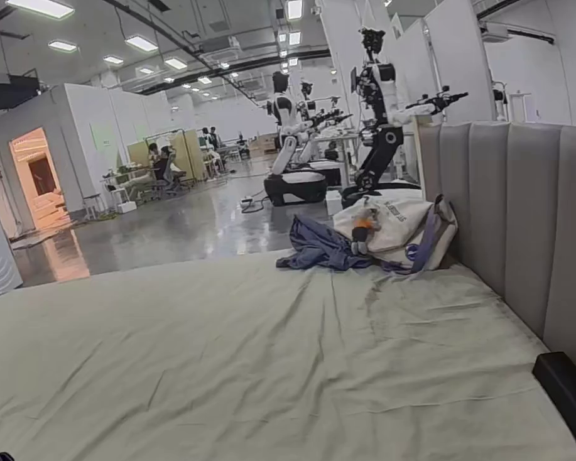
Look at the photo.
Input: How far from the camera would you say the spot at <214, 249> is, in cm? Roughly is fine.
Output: Somewhere near 309 cm.
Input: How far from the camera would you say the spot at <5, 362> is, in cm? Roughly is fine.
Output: Somewhere near 61 cm.
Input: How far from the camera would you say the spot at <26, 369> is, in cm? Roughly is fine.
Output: Somewhere near 57 cm.
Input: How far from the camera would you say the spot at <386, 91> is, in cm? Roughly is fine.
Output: Somewhere near 238 cm.
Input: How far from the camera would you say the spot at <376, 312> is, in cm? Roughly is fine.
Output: Somewhere near 70 cm.
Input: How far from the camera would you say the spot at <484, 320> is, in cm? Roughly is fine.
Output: Somewhere near 63 cm.
